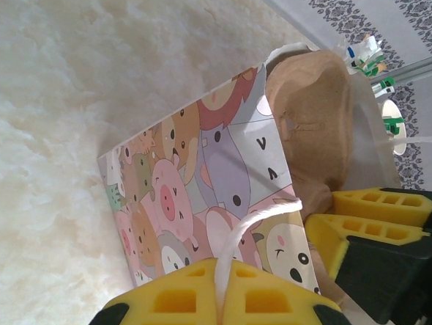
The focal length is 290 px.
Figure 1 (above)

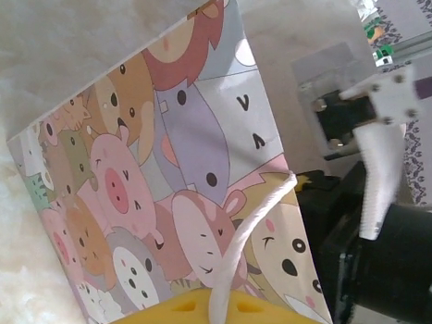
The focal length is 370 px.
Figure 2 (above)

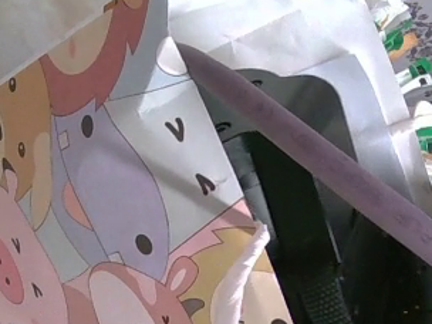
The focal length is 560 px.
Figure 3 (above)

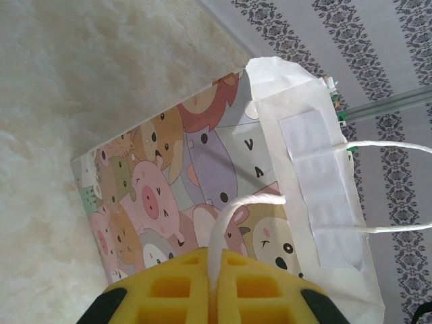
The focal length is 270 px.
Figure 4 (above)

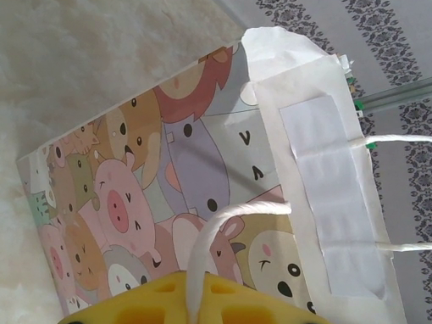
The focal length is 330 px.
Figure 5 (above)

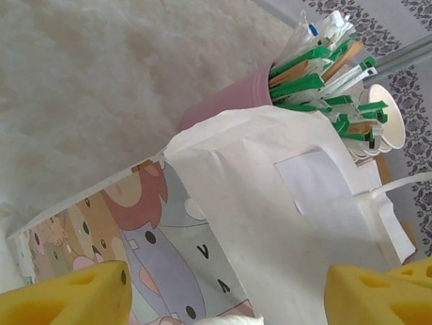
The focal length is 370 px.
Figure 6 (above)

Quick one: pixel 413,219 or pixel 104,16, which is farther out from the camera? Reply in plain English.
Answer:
Looks like pixel 413,219.
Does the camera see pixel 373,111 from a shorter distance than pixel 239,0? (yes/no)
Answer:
Yes
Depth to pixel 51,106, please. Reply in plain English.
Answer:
Roughly 15.1 inches from the viewpoint.
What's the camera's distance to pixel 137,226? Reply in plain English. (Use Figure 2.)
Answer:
8.0 inches, roughly.
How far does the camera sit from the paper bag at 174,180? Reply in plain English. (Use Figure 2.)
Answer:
Roughly 6.6 inches.
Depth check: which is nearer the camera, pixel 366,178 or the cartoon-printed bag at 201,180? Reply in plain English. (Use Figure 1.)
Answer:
Pretty sure it's the cartoon-printed bag at 201,180.
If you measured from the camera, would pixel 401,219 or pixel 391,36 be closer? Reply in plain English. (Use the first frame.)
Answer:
Pixel 401,219 is nearer the lens.
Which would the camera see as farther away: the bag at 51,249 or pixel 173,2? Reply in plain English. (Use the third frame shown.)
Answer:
The bag at 51,249 is deeper.
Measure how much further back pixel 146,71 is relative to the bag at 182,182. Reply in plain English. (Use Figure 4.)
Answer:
I'd say 9.5 inches.
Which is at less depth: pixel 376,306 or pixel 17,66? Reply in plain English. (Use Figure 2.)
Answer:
Pretty sure it's pixel 376,306.
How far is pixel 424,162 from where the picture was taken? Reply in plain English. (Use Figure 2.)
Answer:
Approximately 32.5 inches.
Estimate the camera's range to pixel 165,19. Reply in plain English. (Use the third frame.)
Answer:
Roughly 5.4 inches.
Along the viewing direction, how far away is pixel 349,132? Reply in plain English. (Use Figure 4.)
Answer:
Somewhere near 36.6 inches.
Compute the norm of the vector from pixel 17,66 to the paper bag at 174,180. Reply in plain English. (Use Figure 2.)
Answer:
It comes to 9.9 inches.
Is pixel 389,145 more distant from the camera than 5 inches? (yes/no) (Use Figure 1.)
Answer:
Yes
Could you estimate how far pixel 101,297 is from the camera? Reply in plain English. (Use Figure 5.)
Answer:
10.0 inches from the camera.
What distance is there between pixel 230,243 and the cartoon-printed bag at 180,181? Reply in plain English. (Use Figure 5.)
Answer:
That's roughly 1.6 inches.
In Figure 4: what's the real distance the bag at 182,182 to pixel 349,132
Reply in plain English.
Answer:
Just about 35.7 inches.
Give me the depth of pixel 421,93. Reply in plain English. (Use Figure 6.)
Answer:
33.9 inches.
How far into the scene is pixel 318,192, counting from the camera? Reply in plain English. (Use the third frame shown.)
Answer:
It's about 6.4 inches away.
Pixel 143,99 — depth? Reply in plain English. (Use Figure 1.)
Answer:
15.5 inches or so.
